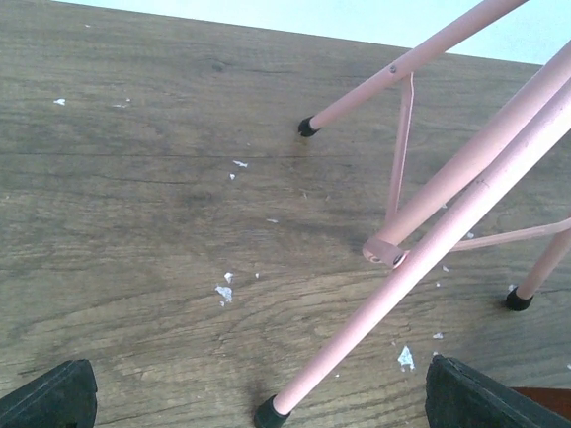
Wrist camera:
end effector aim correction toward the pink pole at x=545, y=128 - right by 11.2 centimeters, up by 4.8 centimeters
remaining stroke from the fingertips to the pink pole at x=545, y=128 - 8.3 centimeters
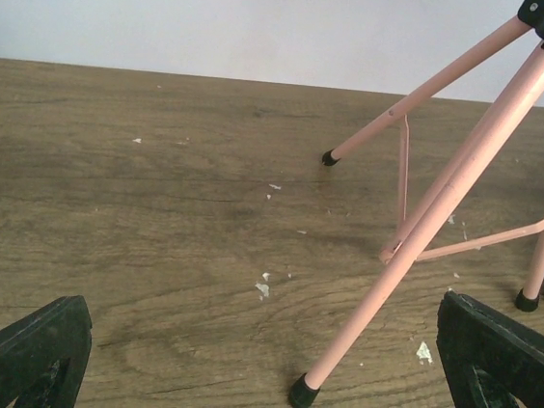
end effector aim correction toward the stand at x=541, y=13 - right by 15.8 centimeters, up by 6.8 centimeters
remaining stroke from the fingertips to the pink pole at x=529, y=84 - 13.9 centimeters
